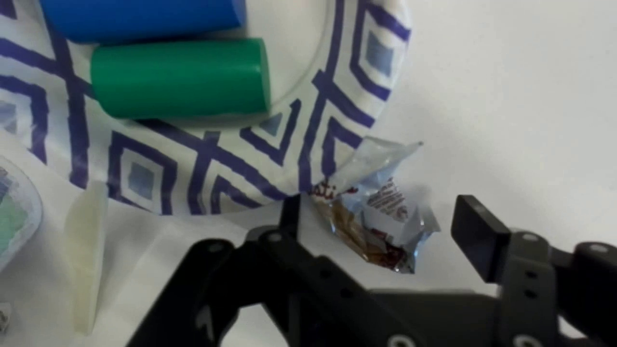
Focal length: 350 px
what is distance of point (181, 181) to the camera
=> 14.3 cm or so.
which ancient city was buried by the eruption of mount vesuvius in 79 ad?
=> pompeii was buried by the eruption of mount vesuvius in 79 ad.
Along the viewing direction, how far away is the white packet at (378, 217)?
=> I'd estimate 16.7 cm.
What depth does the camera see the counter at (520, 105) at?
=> Roughly 16.5 cm.
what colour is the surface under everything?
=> white
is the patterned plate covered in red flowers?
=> no, the plate has a purple geometric pattern with diamond shapes.
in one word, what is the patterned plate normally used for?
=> eating
